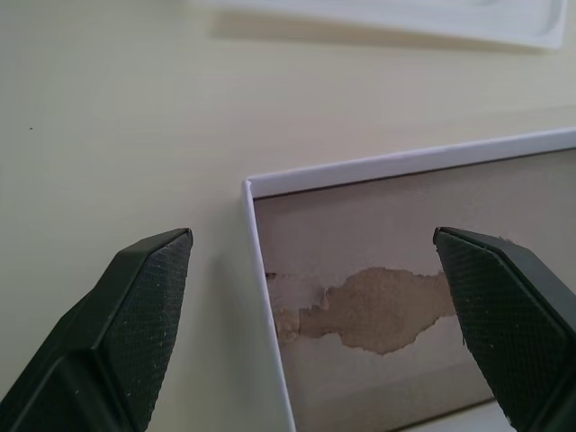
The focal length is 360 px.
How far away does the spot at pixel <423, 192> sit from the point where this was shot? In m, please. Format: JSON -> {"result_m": 0.139}
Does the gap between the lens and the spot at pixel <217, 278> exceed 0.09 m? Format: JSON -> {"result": true}
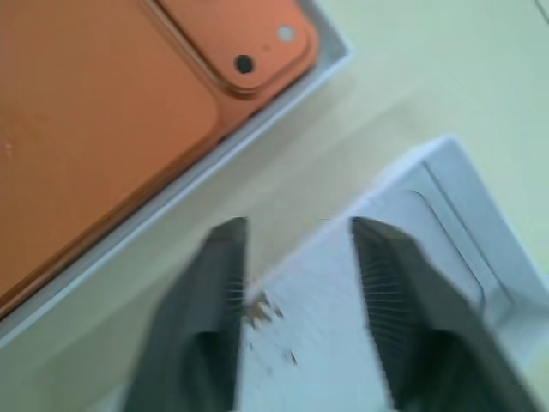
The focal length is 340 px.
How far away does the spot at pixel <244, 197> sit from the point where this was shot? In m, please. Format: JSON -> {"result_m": 0.137}
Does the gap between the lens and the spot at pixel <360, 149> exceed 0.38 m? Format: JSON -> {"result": false}
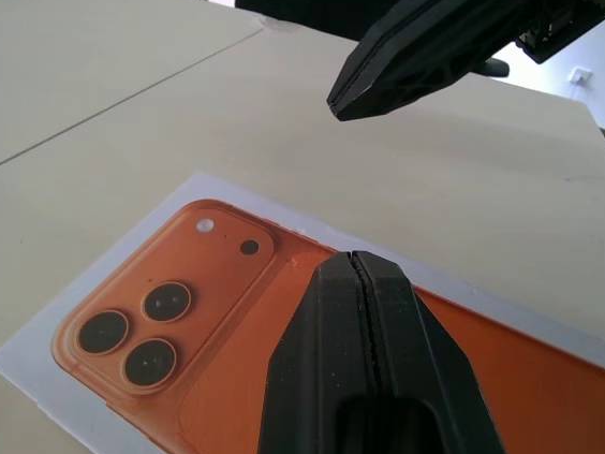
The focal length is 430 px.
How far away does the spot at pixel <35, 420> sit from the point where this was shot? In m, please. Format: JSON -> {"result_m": 0.137}
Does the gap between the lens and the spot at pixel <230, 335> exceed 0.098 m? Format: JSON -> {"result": true}
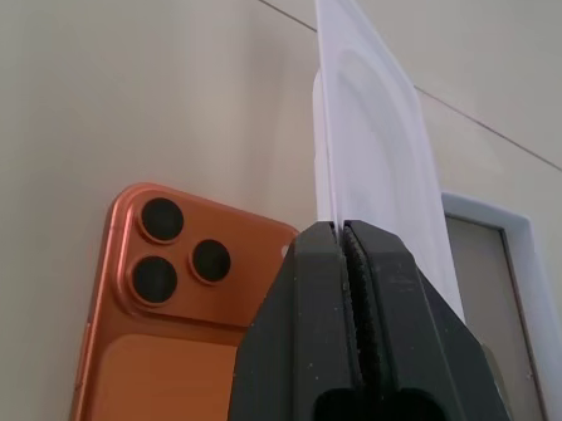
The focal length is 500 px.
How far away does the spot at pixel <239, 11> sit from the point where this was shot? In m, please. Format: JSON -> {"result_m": 0.233}
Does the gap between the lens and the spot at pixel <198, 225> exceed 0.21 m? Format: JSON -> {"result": false}
